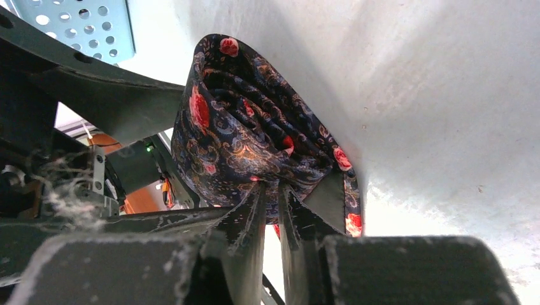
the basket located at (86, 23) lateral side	left
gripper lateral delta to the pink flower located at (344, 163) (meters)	right: 0.034
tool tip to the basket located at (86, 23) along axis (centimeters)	16.4
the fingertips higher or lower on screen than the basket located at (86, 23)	lower
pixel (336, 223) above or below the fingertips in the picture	below
